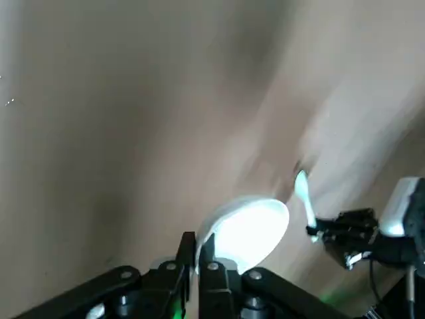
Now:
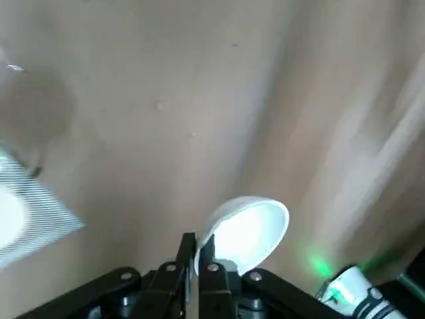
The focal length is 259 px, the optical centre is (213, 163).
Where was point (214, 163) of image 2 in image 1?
[70, 152]
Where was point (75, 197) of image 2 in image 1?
out of view
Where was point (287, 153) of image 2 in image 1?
[197, 152]
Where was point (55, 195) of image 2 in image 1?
out of view
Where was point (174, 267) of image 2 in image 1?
on the gripper
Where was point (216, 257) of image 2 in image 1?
moved
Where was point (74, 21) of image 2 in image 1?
out of view
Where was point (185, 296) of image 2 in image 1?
on the gripper
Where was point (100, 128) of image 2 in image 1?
out of view
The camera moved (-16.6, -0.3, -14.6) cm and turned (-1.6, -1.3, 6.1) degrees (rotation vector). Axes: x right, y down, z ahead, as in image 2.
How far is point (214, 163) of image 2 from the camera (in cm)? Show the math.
Same point in image 1: (70, 152)
Lens distortion: small
With the camera's turn undone = (70, 152) rotated by (1.6, 1.3, -6.1) degrees = (77, 160)
Parallax in x = 77 − 214 = -137 px
Pixels from centre = 77 − 213 = -136 px
Depth = (focal length × move right − pixels from centre × move ahead) / parallax = (259 × (-16.6) − (-136) × (-14.6)) / (-137) = (-4299.4 − 1985.6) / (-137) = -6285 / (-137) = 45.9 cm
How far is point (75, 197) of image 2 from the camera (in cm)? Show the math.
Same point in image 1: out of view, so can't triangulate
Depth by eye ≈ 37.7 cm
